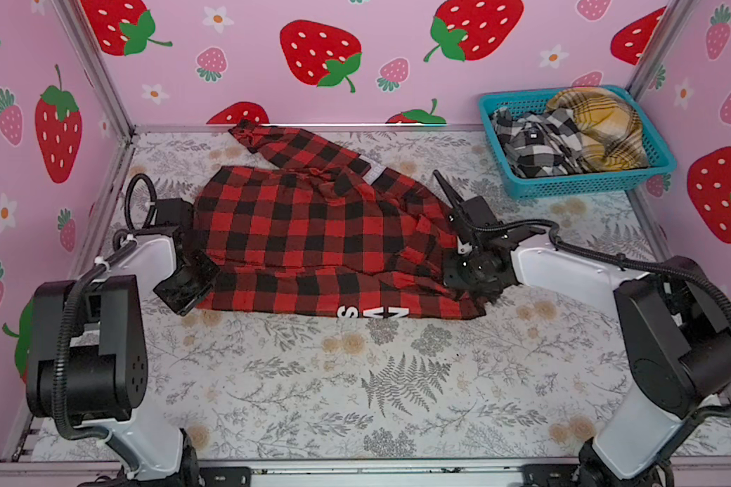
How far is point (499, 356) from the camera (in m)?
0.89
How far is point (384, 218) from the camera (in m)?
1.04
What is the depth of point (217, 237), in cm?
102.9
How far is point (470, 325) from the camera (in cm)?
92.2
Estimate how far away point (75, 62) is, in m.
1.07
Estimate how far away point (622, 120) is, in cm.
109.4
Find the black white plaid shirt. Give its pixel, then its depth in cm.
(550, 143), 107.6 cm
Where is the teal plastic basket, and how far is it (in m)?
(661, 161), 1.054 m
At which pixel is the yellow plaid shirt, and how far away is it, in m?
(611, 133), 1.089 m
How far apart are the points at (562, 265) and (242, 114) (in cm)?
85.9
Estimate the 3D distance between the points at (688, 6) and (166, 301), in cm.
110.5
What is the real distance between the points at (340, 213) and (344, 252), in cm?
9.4
